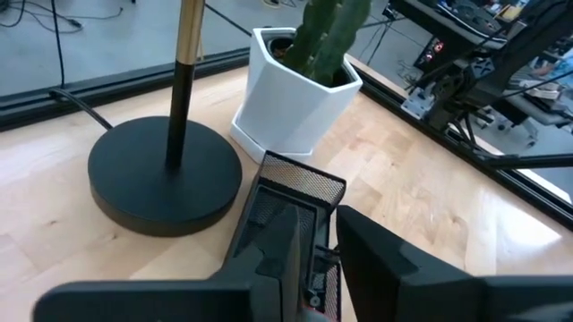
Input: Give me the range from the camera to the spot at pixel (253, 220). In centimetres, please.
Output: Approximately 31.1cm.
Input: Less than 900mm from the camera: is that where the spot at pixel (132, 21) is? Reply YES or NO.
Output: NO.
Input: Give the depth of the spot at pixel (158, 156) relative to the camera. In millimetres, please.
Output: 302mm, roughly.
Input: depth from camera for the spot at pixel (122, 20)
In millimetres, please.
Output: I'd estimate 2198mm.
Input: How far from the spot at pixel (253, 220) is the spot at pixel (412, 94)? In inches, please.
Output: I'd say 22.6in.
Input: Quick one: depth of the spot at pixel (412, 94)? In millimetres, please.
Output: The camera is 710mm from the spot at pixel (412, 94).
